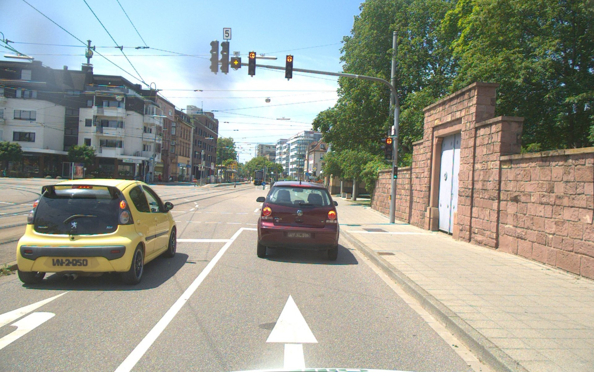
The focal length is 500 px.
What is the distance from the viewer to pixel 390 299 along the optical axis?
6.59 m

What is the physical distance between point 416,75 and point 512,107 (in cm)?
1287

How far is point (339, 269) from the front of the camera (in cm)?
878

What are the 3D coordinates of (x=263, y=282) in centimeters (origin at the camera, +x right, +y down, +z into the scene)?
(-57, 142, 745)

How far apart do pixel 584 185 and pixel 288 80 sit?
12392 millimetres

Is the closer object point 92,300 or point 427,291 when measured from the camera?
point 92,300

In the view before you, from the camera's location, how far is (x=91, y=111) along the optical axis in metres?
74.2

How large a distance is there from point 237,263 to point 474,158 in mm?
6919

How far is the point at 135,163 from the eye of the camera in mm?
76571

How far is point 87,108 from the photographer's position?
7413 centimetres

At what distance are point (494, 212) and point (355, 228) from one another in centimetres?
582

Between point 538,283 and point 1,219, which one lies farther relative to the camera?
point 1,219

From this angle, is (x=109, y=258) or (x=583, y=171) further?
(x=583, y=171)

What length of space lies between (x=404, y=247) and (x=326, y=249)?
7.11ft

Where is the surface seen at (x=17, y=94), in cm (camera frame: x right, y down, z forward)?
(-3884, -1145, 6813)

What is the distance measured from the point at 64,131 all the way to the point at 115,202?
246 feet

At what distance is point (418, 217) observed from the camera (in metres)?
17.7

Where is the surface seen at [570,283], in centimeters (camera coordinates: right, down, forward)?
(394, 140, 733)

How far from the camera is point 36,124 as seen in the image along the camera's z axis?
223ft

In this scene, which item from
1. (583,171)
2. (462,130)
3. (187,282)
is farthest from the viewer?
(462,130)

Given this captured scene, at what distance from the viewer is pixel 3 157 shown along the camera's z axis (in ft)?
205

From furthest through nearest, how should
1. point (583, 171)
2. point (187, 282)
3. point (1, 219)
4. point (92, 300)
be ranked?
point (1, 219), point (583, 171), point (187, 282), point (92, 300)

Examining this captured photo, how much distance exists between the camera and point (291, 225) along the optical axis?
9411 mm
